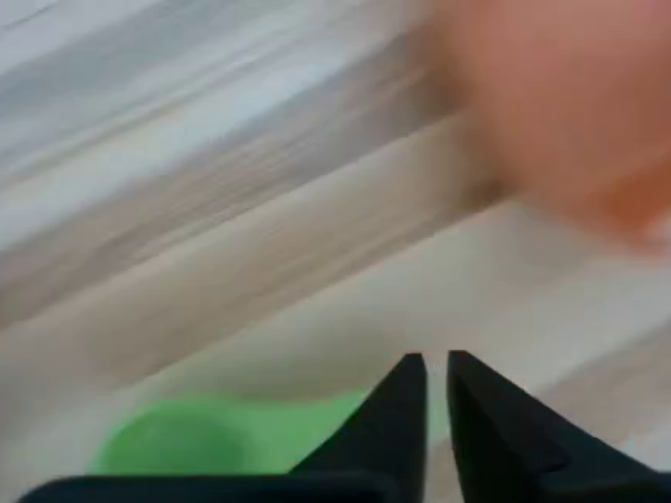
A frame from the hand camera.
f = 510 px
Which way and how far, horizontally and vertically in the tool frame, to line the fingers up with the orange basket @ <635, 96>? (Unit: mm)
Right: 98 mm / up: 59 mm
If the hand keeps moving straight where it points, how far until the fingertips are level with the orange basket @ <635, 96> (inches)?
About 5.5 in
